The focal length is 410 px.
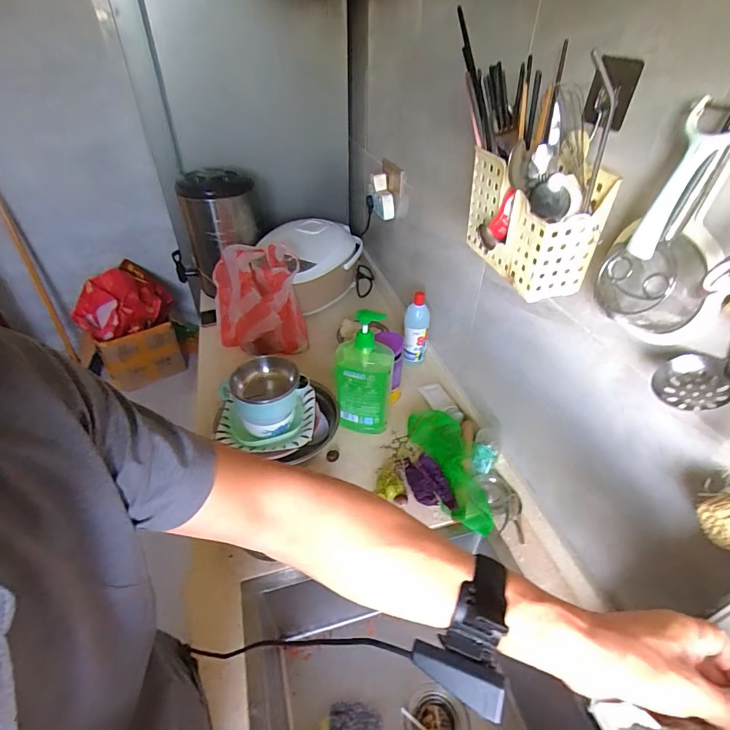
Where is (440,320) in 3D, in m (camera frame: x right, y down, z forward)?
(0.197, -0.115, 1.068)

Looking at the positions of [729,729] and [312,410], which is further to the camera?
[312,410]

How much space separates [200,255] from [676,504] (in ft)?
4.169

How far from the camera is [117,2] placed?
104.8 cm

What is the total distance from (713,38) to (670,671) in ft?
1.615

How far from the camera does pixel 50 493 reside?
221 mm

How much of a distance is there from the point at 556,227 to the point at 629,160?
11.1 cm

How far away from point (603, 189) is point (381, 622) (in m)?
0.805

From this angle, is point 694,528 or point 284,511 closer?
point 284,511

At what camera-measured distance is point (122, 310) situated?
81.54 inches

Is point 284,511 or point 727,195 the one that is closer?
point 284,511

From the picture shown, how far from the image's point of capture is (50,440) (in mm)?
221

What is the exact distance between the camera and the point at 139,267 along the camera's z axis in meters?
2.182

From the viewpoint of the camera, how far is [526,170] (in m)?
0.440

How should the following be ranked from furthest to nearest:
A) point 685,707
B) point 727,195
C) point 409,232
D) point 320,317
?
point 320,317 → point 409,232 → point 727,195 → point 685,707

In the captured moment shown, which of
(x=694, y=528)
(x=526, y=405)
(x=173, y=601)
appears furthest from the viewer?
(x=526, y=405)

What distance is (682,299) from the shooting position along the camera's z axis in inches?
15.65

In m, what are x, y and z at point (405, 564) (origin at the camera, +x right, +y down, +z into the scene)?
(0.031, 0.153, 0.315)

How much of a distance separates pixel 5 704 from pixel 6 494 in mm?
90

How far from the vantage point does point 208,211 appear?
1.149 metres

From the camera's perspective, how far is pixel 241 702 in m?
0.539

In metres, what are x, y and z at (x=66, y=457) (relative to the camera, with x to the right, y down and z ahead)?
(-0.163, 0.051, 0.225)

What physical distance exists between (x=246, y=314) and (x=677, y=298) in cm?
90.0
